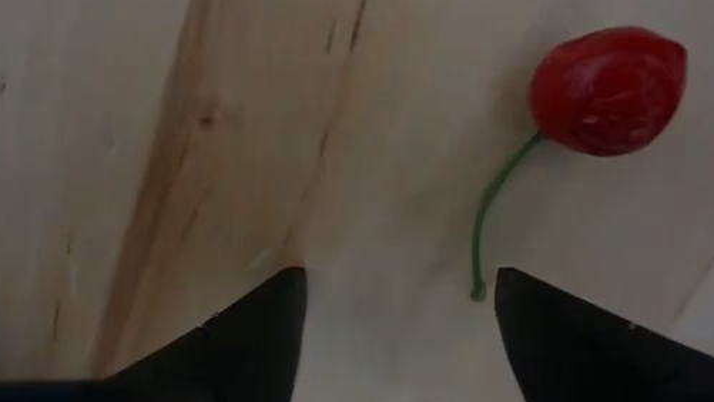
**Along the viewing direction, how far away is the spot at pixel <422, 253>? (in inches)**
roughly 4.2 in

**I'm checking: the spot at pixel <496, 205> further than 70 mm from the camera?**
yes

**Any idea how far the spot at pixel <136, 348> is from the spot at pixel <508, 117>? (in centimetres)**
roughly 10.0 cm

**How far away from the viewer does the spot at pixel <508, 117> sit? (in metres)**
roughly 0.099 m

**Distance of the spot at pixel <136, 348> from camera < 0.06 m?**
no

